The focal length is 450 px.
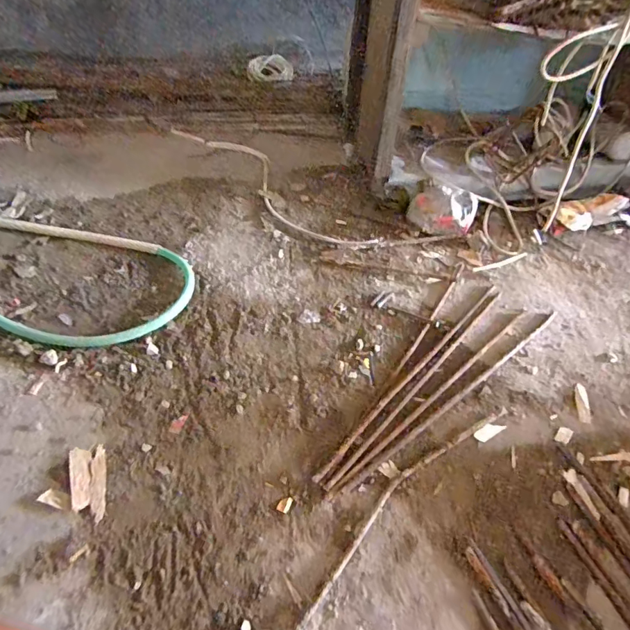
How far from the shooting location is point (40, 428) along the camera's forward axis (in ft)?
2.189

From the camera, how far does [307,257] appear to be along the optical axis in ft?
3.199

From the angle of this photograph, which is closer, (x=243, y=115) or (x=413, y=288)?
(x=413, y=288)

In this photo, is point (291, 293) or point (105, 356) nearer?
point (105, 356)

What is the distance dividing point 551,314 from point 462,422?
1.106ft

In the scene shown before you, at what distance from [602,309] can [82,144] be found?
4.405ft

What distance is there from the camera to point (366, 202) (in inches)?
43.95

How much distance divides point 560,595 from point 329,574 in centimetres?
27.4

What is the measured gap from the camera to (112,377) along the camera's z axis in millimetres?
745

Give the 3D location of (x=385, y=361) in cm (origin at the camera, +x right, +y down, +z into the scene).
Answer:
(12.3, 8.2, 78.4)

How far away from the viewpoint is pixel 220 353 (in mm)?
791

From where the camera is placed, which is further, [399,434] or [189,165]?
[189,165]

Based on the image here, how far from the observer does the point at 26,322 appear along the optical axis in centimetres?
83.7

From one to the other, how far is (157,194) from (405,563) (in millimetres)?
980

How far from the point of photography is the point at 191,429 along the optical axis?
68.5 centimetres

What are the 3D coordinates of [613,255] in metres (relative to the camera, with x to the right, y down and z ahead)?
(0.681, -0.135, 1.027)

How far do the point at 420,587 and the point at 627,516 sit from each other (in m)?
0.304

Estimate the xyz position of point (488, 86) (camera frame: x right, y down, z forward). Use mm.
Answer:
(510, -674, 1328)

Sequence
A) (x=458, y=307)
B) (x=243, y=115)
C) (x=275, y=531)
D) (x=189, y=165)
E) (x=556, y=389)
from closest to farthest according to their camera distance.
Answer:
(x=275, y=531)
(x=556, y=389)
(x=458, y=307)
(x=189, y=165)
(x=243, y=115)

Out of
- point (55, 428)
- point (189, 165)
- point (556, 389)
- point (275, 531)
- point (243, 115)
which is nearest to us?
point (275, 531)

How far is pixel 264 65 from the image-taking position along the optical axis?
1644 mm

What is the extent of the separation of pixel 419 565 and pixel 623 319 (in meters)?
0.648

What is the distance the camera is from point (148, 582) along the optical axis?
0.543 metres
